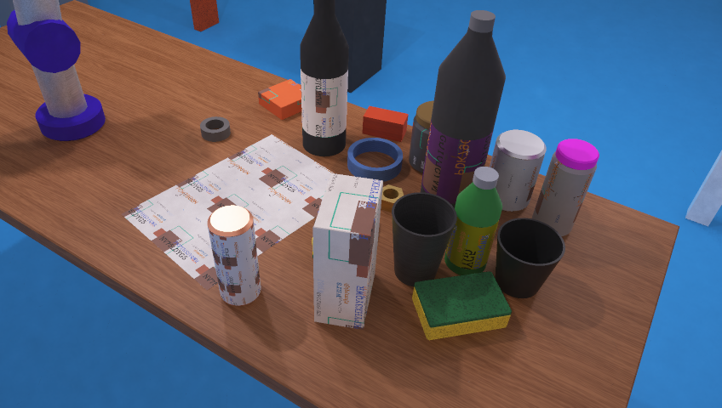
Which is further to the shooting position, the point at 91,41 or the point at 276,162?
the point at 91,41

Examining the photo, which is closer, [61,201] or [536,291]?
[536,291]

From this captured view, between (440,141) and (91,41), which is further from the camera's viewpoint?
(91,41)

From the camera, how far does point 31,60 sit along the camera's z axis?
2.881 feet

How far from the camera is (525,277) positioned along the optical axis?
73.3 cm

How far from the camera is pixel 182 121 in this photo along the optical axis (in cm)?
104.7

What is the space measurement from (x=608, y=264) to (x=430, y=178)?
0.28m

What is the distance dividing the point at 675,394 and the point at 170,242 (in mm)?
1285

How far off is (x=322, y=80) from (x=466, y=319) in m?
0.43

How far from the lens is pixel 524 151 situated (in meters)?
0.84

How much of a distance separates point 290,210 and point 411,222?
20.4cm

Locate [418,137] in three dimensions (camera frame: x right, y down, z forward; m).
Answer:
(0.092, -0.107, 0.922)

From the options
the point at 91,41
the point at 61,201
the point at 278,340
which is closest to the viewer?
the point at 278,340

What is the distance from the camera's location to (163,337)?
1482 mm

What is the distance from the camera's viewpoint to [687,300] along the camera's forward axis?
165.5cm

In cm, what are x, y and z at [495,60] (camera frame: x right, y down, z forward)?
(17.0, -18.1, 72.4)

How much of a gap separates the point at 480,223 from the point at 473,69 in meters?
0.19

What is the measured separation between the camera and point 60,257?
5.476ft

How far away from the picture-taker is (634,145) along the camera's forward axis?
7.308ft

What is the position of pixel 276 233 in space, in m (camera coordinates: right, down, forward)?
(-0.124, 0.043, 0.844)

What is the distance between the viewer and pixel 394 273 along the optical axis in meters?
0.80

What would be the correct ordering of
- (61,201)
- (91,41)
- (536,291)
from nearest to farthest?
(536,291) → (61,201) → (91,41)

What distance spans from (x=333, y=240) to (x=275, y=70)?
2.04 meters
